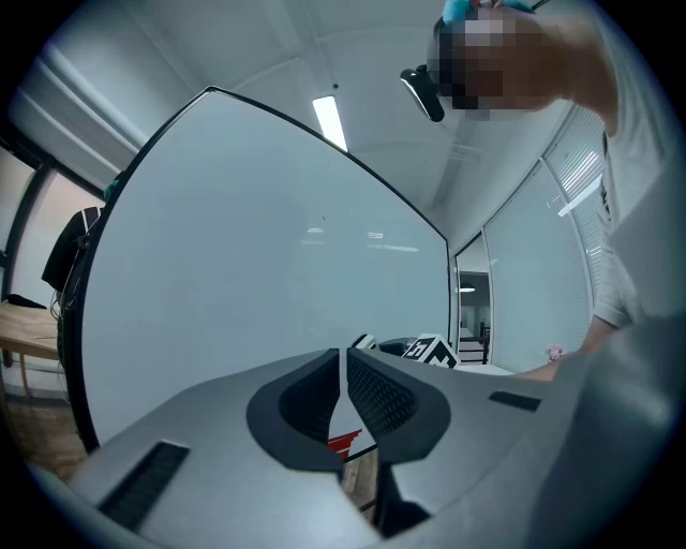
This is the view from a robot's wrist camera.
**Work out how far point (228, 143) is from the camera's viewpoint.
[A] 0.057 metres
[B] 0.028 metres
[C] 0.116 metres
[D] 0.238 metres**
D

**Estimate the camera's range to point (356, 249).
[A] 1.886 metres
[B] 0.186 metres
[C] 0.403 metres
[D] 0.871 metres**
C

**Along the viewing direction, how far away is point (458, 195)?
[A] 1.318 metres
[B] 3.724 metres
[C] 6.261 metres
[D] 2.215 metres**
D

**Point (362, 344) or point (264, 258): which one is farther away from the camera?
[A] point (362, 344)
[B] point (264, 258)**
A

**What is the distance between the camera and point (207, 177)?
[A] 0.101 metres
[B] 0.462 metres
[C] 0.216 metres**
C

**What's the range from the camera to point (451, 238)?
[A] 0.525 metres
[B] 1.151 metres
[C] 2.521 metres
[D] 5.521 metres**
C

